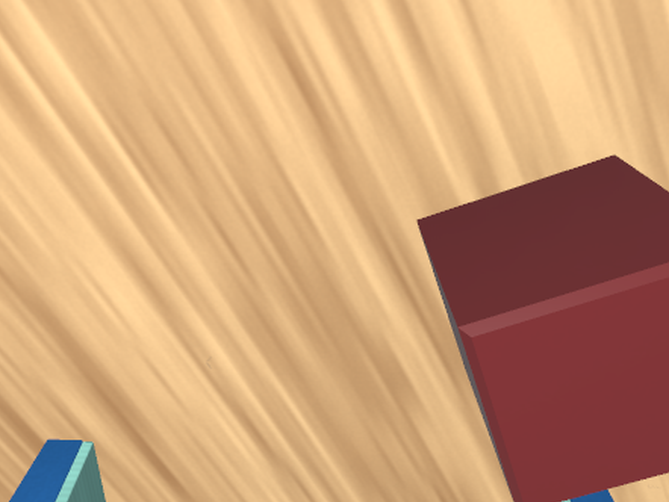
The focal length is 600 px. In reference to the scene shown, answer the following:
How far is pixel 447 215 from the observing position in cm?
9.7

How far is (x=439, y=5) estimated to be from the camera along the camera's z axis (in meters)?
0.09

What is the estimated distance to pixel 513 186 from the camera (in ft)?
0.32

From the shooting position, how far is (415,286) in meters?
0.11

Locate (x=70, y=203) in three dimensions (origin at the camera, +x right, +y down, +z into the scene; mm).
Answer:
(-43, -8, 97)

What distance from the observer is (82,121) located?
9.1 centimetres

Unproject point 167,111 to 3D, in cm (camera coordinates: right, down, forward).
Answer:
(-2.6, -2.1, 9.1)

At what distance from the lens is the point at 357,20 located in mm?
86

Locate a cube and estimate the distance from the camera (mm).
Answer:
[597,330], 72 mm

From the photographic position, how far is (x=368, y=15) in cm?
8.6

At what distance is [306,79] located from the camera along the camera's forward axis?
9.0cm
